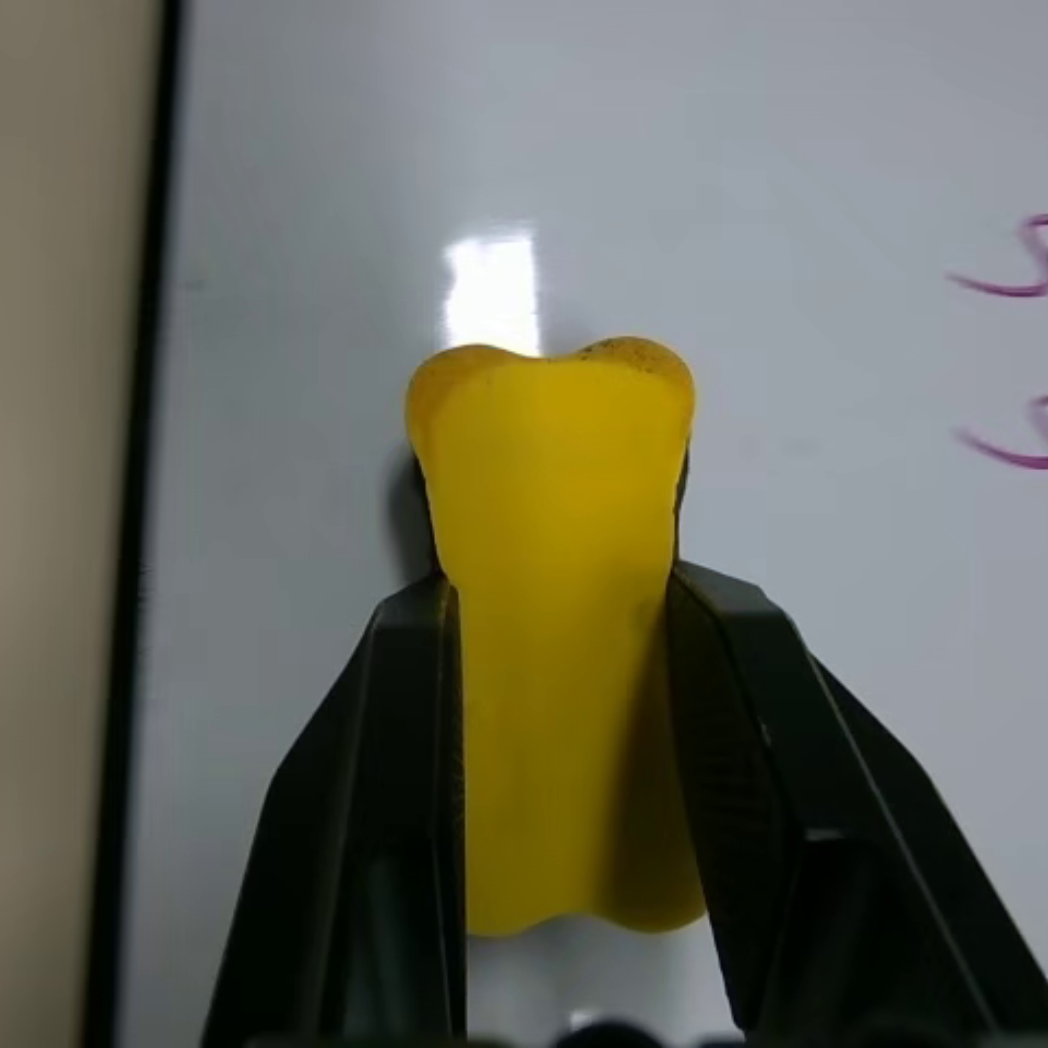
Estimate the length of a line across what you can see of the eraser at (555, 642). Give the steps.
Physical size ≈ 6.1 cm
Edges: (549, 358), (561, 914)
Size in pixels = √((561 − 549)² + (914 − 358)²) = 556 px
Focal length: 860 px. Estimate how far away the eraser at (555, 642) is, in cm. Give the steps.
Distance = focal length × physical size / size in pixels = 860 × 6.1 / 556 = 9.4 cm
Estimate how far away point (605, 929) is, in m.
0.11
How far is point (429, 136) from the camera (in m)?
0.13
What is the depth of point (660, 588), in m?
0.10
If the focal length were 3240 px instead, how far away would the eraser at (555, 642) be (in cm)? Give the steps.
Distance = focal length × physical size / size in pixels = 3240 × 6.1 / 556 = 35.5 cm
